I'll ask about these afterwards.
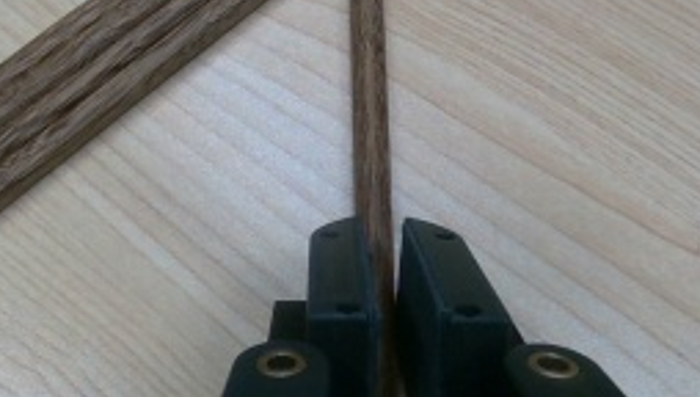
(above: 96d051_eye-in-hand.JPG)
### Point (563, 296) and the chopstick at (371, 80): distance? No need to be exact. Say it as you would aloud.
sixty-one millimetres

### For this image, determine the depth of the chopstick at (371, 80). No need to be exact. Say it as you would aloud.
one hundred thirty-six millimetres

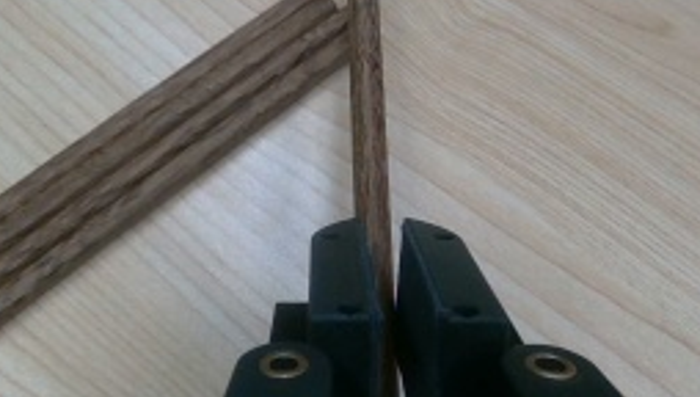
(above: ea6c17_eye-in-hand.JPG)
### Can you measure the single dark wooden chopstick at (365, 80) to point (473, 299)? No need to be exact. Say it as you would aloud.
sixty-one millimetres

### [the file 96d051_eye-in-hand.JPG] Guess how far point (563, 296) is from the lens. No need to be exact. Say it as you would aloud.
one hundred seventeen millimetres

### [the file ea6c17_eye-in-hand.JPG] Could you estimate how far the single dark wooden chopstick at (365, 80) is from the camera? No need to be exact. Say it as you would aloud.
one hundred twenty-seven millimetres

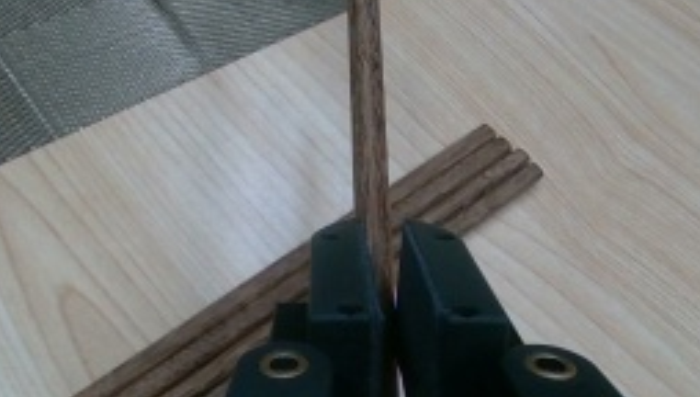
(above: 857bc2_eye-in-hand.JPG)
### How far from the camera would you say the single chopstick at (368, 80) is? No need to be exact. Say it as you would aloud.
one hundred twenty-seven millimetres

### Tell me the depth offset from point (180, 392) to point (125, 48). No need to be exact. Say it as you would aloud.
sixty-eight millimetres

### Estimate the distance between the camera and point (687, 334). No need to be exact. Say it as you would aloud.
one hundred eighty-five millimetres

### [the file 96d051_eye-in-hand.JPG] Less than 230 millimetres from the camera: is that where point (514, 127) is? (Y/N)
Y

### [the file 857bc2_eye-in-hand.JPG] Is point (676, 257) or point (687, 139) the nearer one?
point (676, 257)

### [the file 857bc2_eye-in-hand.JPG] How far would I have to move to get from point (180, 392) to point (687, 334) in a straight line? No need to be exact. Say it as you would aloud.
one hundred fifty-two millimetres

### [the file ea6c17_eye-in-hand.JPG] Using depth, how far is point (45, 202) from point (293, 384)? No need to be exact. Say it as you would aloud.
ninety-four millimetres

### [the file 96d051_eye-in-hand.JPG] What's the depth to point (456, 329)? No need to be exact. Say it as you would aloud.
seventy-four millimetres

